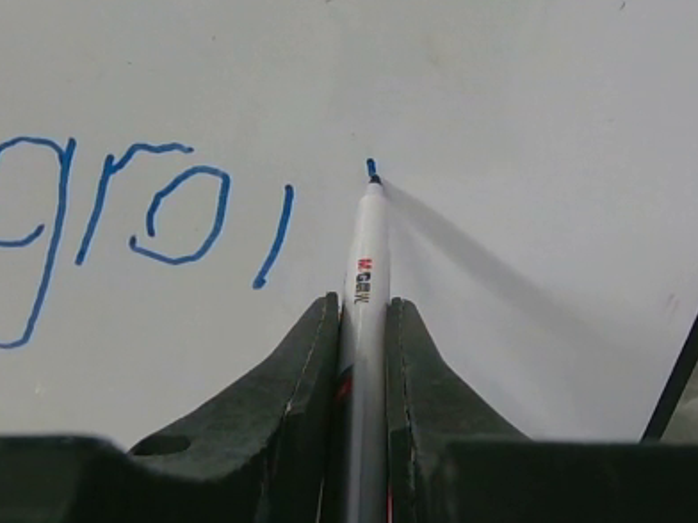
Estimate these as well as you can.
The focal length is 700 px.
How far away from the viewer does the surface at 547,296 sit (millimeters)? Return JSON.
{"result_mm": 201}
Distance of the surface at 34,111 relative to the surface at 547,296 (millimeters)? Return JSON.
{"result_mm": 156}
Estimate the real-world distance between the surface at 205,141 and the surface at 225,70. [millimeters] Return JSON.
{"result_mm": 22}
Depth of the surface at 34,111 from the viewer (millimeters)? Return JSON.
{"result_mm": 201}
the camera and the surface at 260,370 more than 70 millimeters apart? Return JSON.
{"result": true}
